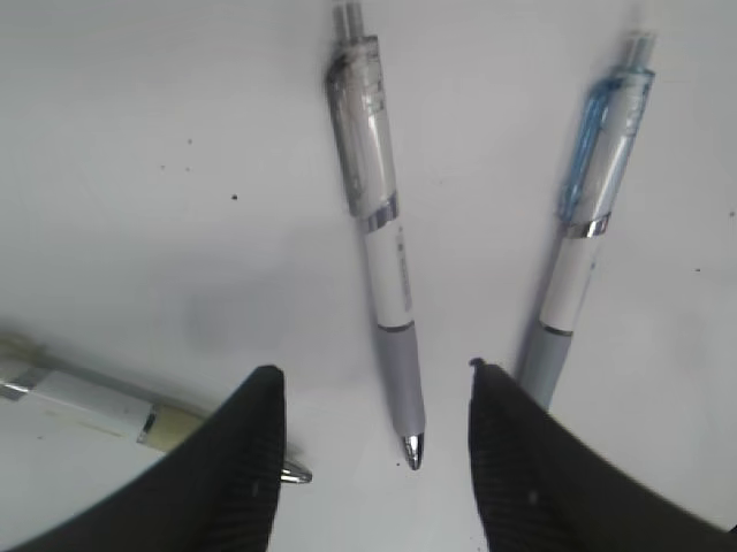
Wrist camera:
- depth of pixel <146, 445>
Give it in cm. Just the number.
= 16.9
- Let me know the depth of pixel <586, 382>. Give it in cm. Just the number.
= 20.5
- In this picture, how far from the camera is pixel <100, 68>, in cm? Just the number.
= 14.6
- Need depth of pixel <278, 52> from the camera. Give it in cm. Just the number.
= 15.3
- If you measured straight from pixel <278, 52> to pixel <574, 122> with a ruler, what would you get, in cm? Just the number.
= 9.1
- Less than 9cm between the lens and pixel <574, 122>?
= No
